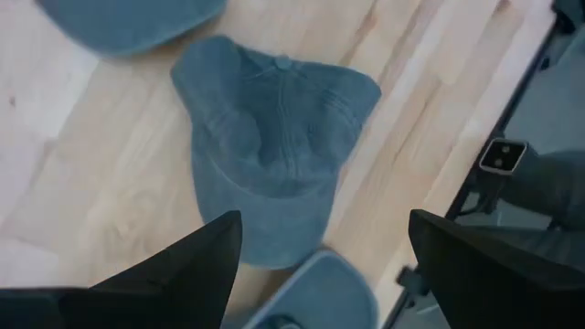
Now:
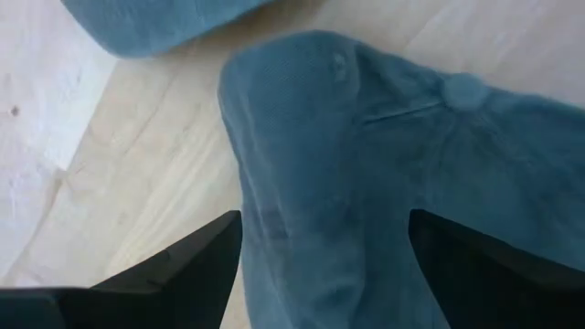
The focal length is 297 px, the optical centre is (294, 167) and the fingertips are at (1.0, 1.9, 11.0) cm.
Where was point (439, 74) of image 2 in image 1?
[272, 56]
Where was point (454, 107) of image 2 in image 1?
[281, 68]
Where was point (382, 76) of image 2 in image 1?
[249, 58]
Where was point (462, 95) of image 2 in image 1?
[283, 64]
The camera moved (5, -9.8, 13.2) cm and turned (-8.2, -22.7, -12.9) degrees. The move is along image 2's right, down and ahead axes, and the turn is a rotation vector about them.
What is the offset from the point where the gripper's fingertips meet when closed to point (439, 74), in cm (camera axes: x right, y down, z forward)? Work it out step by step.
Match in image 1: (272, 56)
Lens distortion: small
Corrected for the turn = (272, 56) rotated by (8.2, 22.7, 12.9) degrees = (431, 6)
Disparity in y = 6 − 74 = -68 px
Pixels from centre = 6 − 167 = -161 px
Depth = (focal length × move down − pixels from centre × move ahead) / disparity = (297 × (-9.8) − (-161) × 13.2) / (-68) = (-2910.6 − (-2125.2)) / (-68) = -785.4 / (-68) = 11.5 cm
Right of the camera = (x − centre x) × depth / focal length = (439 − 294) × 11.5 / 297 = 5.6 cm
Down from the camera = (y − centre y) × depth / focal length = (74 − 167) × 11.5 / 297 = -3.6 cm
Offset = (right, down, depth) − fingertips = (5.6, -3.6, 11.5) − (1.0, 1.9, 11.0) = (4.6, -5.5, 0.5) cm
Between the fingers? no
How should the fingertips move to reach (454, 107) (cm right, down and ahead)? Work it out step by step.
Match in image 1: (281, 68)
Lens distortion: small
Corrected for the turn = (281, 68) rotated by (8.2, 22.7, 12.9) degrees = (438, 21)
Disparity in y = 21 − 107 = -86 px
Pixels from centre = 21 − 167 = -146 px
Depth = (focal length × move down − pixels from centre × move ahead) / disparity = (297 × (-9.8) − (-146) × 13.2) / (-86) = (-2910.6 − (-1927.2)) / (-86) = -983.4 / (-86) = 11.4 cm
Right of the camera = (x − centre x) × depth / focal length = (454 − 294) × 11.4 / 297 = 6.1 cm
Down from the camera = (y − centre y) × depth / focal length = (107 − 167) × 11.4 / 297 = -2.3 cm
Offset = (right, down, depth) − fingertips = (6.1, -2.3, 11.4) − (1.0, 1.9, 11.0) = (5.1, -4.2, 0.4) cm
Between the fingers? no
